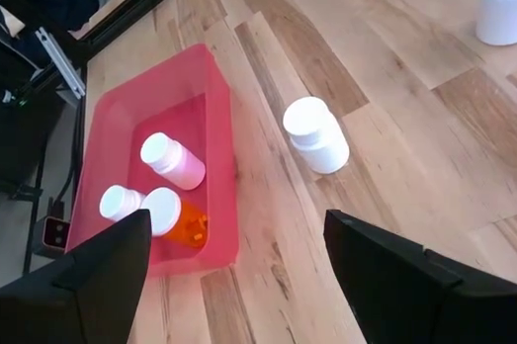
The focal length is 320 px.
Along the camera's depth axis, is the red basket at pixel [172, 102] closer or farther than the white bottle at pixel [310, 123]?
farther

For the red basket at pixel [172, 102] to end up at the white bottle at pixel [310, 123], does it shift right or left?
right

